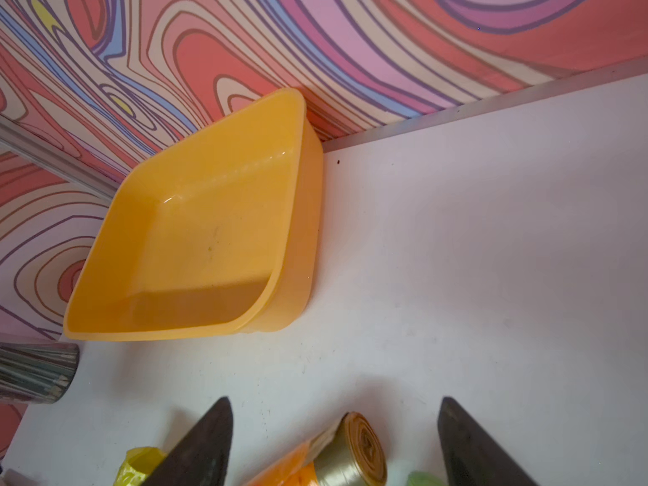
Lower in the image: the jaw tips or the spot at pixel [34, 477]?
the spot at pixel [34, 477]
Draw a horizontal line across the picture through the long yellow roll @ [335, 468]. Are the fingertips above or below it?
above
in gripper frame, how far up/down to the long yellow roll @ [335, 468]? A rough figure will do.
down: 9cm
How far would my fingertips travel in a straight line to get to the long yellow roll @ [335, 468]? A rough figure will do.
10cm
